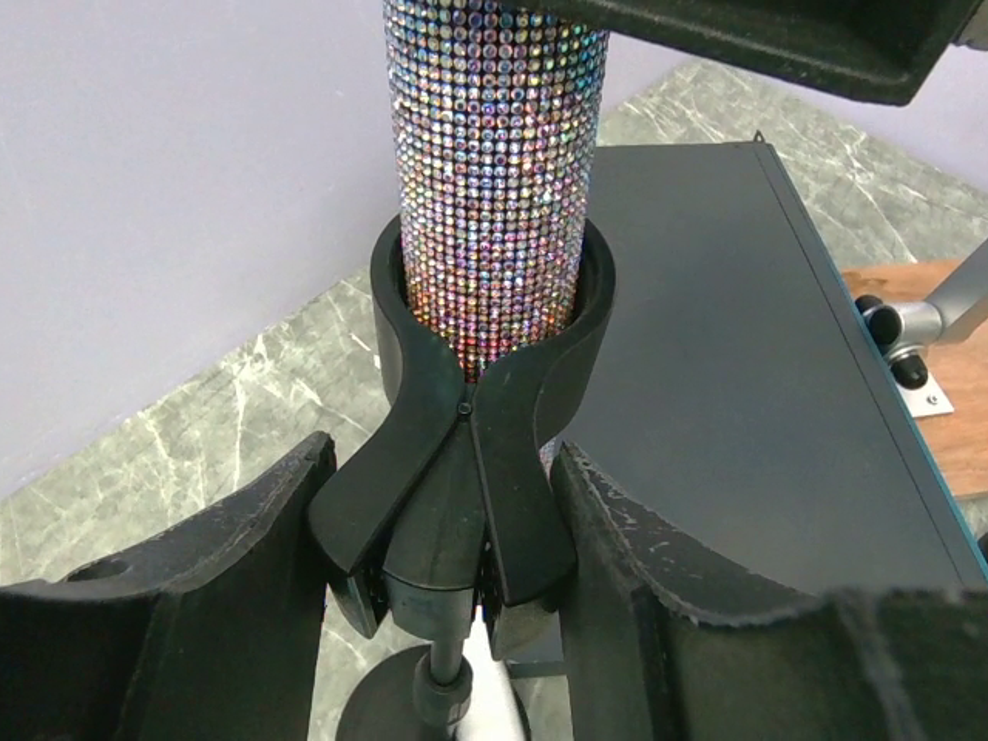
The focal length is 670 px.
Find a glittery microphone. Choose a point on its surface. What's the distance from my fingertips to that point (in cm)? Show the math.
Where the fingertips would meet: pixel (451, 453), depth ≈ 14.9 cm
Glittery microphone: pixel (496, 68), depth ≈ 10.3 cm
Forward = object depth − fingertip depth = 10.3 − 14.9 = -4.6 cm
Right of the fingertips ≈ 0.9 cm
Down from the fingertips ≈ -6.5 cm
Total distance = √(forward² + right² + down²) = √((-4.6)² + 0.9² + (-6.5)²) = 8.0 cm
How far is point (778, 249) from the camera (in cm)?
54.2
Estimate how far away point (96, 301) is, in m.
0.42
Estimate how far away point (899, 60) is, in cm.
8.3
